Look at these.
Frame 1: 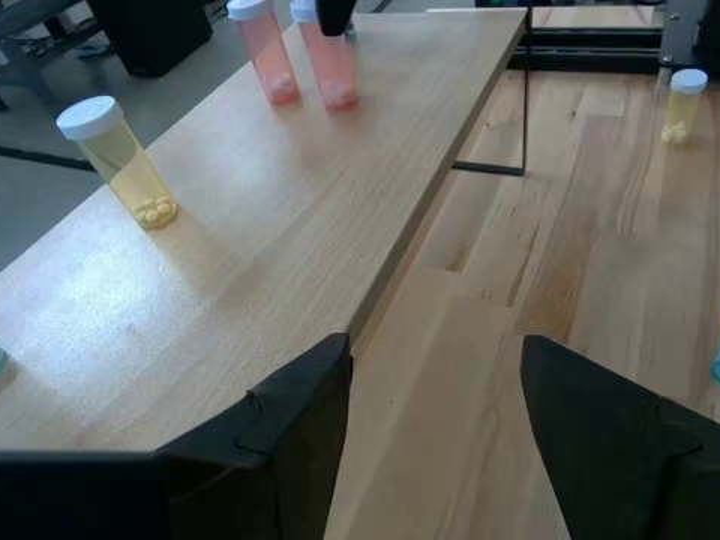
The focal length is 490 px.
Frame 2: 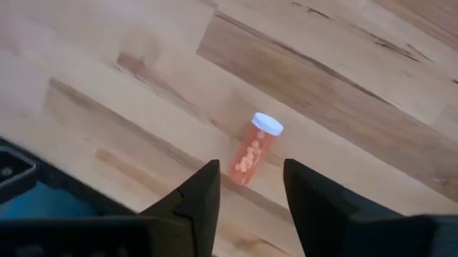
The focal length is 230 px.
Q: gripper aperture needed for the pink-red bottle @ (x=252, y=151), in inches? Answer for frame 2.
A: I'd put it at 1.0 inches.
